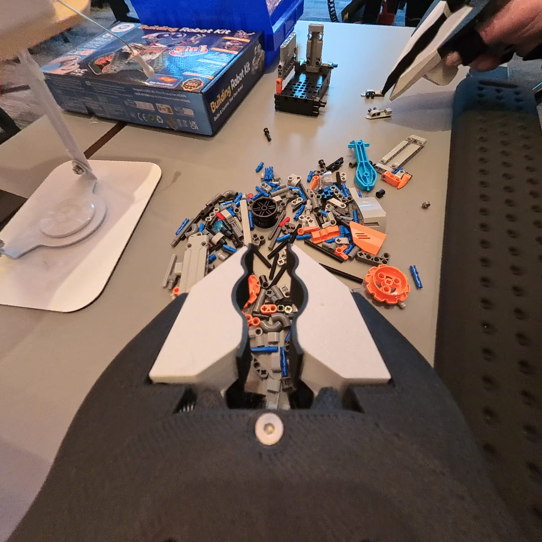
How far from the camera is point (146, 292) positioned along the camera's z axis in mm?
237

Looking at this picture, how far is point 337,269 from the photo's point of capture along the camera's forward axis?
0.769ft

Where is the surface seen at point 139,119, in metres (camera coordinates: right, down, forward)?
(-0.216, -0.249, 0.374)

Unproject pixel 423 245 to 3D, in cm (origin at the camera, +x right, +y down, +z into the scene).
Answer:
(16.4, -2.8, 24.4)

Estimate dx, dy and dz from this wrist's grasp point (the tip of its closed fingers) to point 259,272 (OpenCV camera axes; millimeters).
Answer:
(-13, 17, 90)

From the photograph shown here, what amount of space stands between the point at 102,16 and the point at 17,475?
4530mm

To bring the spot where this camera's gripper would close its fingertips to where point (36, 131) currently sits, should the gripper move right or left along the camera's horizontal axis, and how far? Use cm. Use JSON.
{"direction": "left", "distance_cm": 40.6}

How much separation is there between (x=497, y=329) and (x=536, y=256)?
0.299 feet

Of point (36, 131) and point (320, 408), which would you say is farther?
point (36, 131)

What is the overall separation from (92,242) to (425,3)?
2124mm

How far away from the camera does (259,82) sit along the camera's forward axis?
43.1 centimetres

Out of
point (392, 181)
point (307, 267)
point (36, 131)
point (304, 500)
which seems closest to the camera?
point (304, 500)

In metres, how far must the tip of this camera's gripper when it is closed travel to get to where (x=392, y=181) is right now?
0.22

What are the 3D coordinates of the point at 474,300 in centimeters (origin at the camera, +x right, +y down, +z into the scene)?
(17.4, 2.5, 19.4)

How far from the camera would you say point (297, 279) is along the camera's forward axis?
0.10 metres

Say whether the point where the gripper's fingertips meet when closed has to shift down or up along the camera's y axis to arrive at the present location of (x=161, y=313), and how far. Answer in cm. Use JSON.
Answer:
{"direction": "down", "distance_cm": 3.1}

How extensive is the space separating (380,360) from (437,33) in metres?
0.42

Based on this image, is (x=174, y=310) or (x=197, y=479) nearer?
(x=197, y=479)

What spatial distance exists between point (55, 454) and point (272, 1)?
2.474 feet

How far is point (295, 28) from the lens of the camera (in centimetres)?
54.3

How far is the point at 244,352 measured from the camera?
0.07 meters

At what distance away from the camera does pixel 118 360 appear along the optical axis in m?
0.07

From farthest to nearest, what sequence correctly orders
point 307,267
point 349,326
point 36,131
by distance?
point 36,131 > point 307,267 > point 349,326

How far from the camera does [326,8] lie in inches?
99.39

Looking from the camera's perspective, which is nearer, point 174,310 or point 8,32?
point 174,310

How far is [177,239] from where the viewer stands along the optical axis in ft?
0.86

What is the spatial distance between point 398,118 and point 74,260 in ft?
1.59
